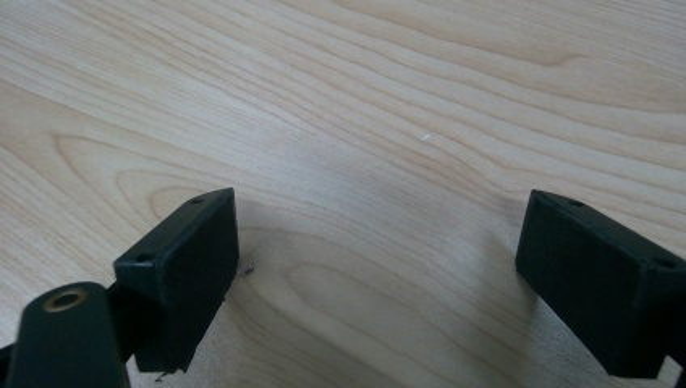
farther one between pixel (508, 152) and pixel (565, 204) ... pixel (508, 152)
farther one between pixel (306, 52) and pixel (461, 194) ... pixel (306, 52)
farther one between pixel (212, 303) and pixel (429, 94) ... pixel (429, 94)
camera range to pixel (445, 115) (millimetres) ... 126
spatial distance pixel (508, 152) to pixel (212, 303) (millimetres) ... 102
